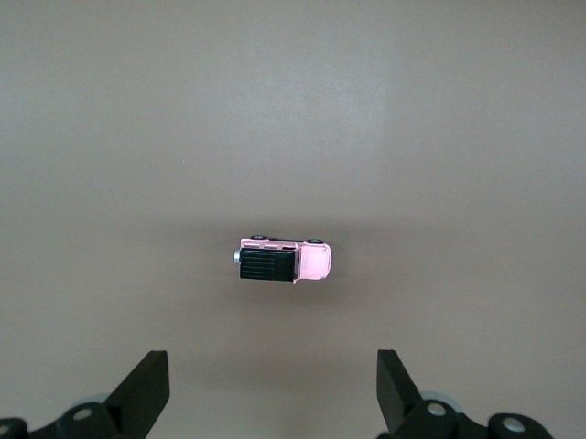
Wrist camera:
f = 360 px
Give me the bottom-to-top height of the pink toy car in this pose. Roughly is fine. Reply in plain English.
As it sits, the pink toy car is 0.06 m tall.
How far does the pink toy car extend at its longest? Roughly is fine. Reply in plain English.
Measured along its longest side, the pink toy car is about 0.13 m.
